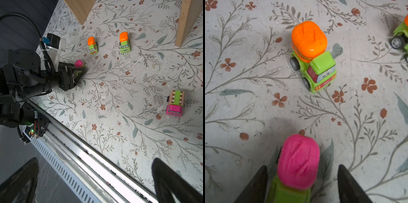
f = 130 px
Which way and how far, on each of its three axes, should the hand travel to reach the pink drum at (298, 161)? Left 2mm / up 20mm / back 7mm
